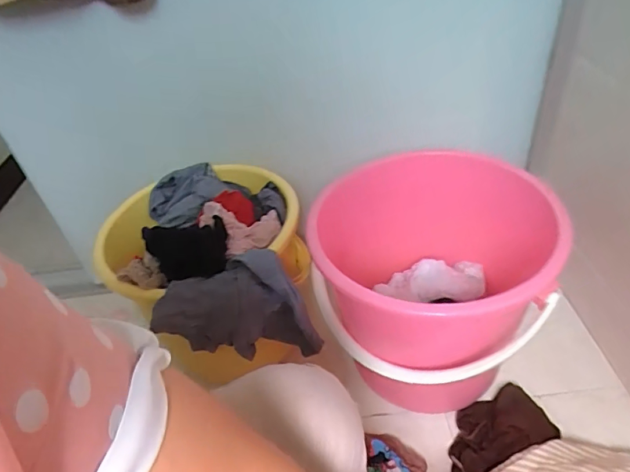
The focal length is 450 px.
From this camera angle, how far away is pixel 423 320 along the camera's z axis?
0.523m

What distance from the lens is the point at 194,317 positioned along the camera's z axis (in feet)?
1.992

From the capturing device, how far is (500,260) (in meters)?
0.844

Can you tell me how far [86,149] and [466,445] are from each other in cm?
93.7

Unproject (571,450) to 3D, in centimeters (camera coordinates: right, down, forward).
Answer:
(36.4, 30.4, 63.8)

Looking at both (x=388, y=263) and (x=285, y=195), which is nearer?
(x=285, y=195)

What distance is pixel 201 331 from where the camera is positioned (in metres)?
0.623

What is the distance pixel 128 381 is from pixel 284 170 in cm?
64.6

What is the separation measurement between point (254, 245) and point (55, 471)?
0.515 meters

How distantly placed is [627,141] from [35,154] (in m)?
1.218

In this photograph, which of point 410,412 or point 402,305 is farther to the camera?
point 410,412

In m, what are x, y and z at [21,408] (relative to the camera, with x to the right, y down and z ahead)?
(-0.092, 0.054, 0.140)

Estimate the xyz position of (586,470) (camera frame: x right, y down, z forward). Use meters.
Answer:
(0.370, 0.319, 0.612)

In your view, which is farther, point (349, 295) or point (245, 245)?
point (245, 245)

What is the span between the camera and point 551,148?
0.867 m

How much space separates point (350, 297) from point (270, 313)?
0.130 m

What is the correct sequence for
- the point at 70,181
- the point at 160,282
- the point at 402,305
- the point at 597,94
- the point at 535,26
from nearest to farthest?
1. the point at 402,305
2. the point at 160,282
3. the point at 535,26
4. the point at 597,94
5. the point at 70,181

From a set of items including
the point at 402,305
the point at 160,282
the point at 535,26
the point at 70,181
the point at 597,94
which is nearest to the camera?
the point at 402,305

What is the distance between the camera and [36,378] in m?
0.146

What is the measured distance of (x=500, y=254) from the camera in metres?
0.838

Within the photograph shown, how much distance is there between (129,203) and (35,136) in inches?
13.83

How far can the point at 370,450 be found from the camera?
669 mm

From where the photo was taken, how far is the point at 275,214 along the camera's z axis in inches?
28.18
